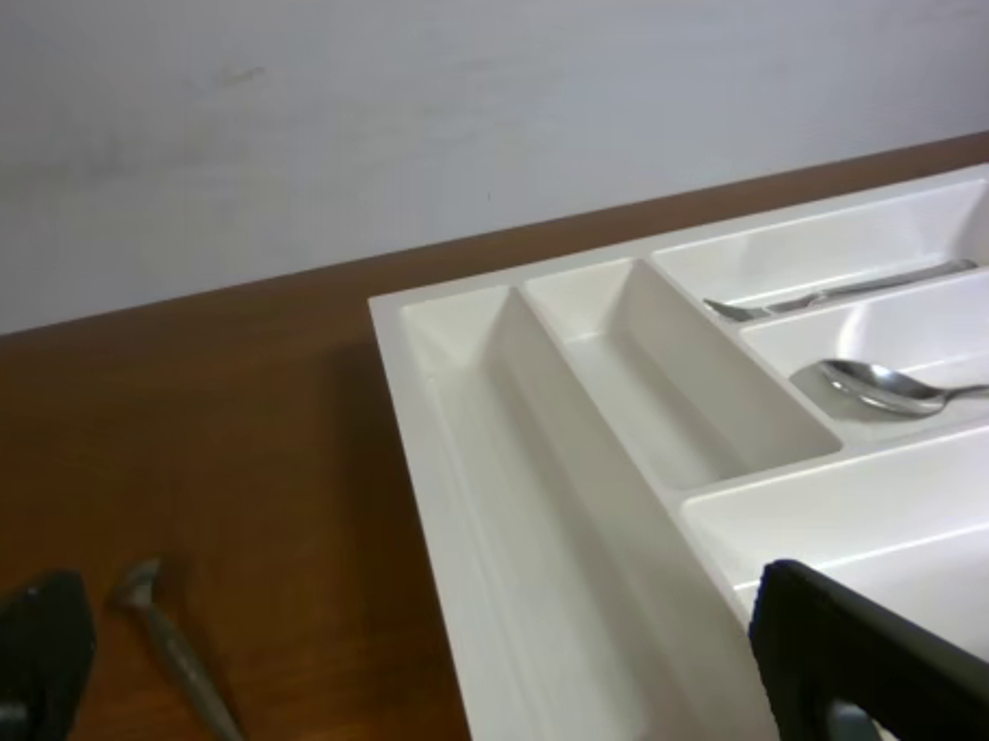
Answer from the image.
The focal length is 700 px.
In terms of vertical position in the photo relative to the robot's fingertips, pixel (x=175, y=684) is further down.
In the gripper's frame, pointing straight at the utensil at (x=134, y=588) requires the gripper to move down.
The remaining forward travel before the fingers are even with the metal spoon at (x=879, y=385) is 0.248 metres.
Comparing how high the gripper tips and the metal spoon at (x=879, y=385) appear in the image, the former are lower.
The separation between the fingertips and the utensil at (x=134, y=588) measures 0.272 metres.
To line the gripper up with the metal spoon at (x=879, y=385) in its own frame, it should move 0.235 metres right and 0.102 metres down.
